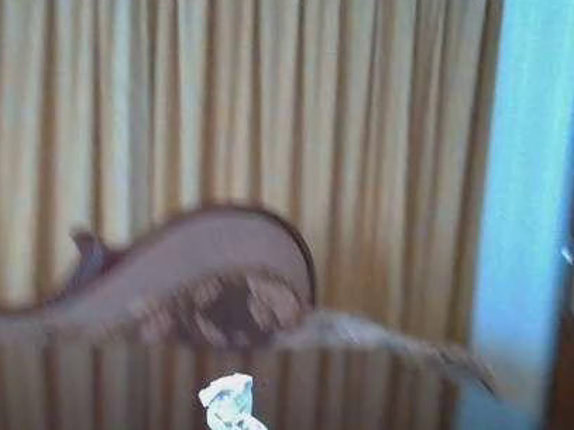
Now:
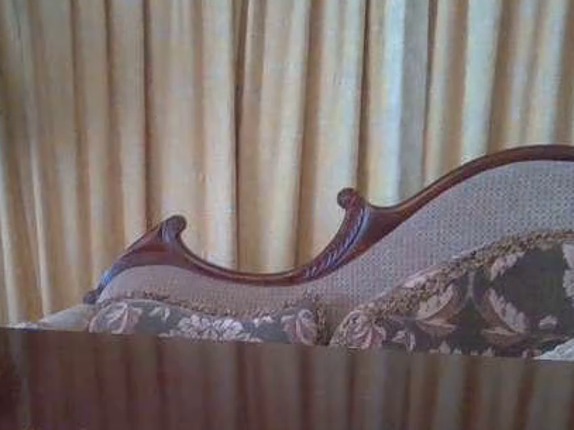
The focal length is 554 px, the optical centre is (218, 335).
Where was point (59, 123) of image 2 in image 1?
out of view
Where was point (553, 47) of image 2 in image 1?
[244, 126]
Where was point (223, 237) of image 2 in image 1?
out of view
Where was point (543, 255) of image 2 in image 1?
[235, 286]
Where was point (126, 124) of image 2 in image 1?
out of view
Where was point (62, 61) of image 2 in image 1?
out of view
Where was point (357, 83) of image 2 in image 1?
[90, 136]
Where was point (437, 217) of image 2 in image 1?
[158, 255]
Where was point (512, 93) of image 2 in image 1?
[217, 159]
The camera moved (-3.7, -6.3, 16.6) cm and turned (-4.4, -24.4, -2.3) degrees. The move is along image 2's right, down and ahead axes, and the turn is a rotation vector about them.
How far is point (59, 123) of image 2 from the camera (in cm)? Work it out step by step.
Same point in image 1: out of view, so can't triangulate
Depth by eye ≈ 239.7 cm
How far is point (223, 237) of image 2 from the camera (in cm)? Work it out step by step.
Same point in image 1: out of view, so can't triangulate
Depth by eye ≈ 228.5 cm
